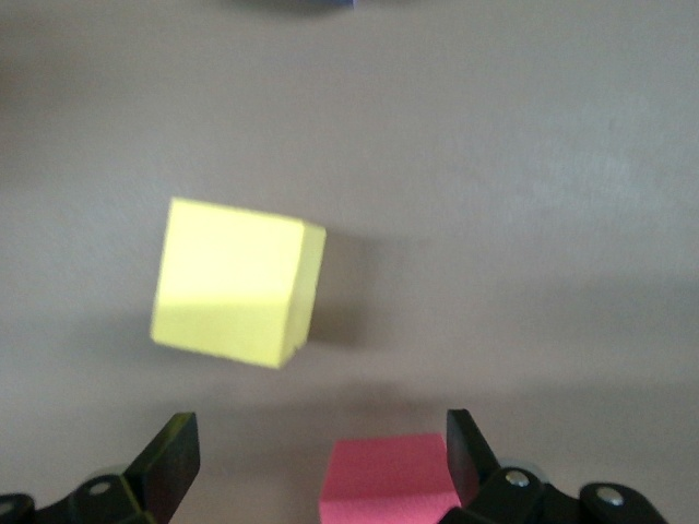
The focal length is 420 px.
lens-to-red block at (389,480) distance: 18.2 centimeters
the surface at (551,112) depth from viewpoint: 22.1 centimeters
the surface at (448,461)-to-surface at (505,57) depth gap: 7.5 centimeters
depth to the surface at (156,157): 24.4 centimeters
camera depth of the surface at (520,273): 22.4 centimeters
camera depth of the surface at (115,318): 24.7 centimeters
